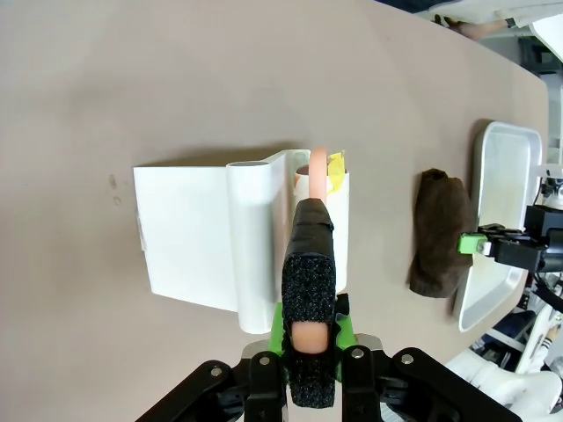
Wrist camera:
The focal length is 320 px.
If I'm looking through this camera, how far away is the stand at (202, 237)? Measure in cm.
Somewhere near 20.8 centimetres.
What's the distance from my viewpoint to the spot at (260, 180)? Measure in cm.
Roughly 17.3 centimetres from the viewpoint.
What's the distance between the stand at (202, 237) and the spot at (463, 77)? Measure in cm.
Roughly 40.9 centimetres in a straight line.
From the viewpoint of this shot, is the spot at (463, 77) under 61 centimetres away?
yes
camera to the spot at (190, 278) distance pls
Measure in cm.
22.3 centimetres.
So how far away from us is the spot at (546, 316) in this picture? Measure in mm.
Looks like 1584 millimetres.
